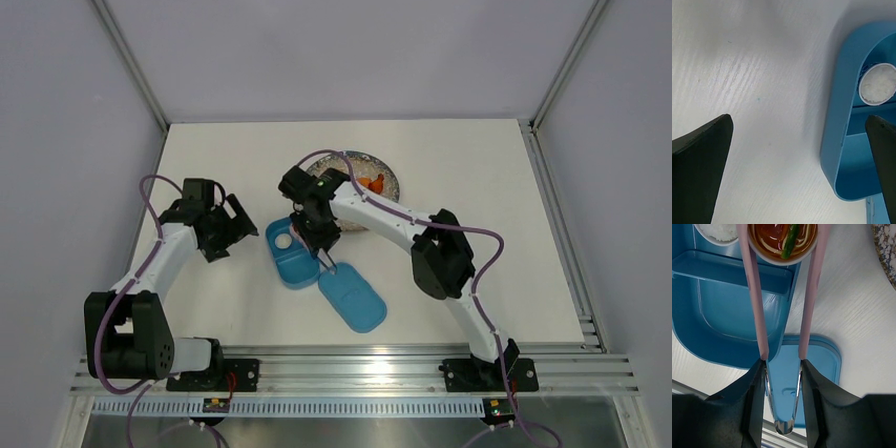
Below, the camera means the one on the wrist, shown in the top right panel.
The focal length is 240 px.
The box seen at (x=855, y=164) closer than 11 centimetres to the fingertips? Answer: no
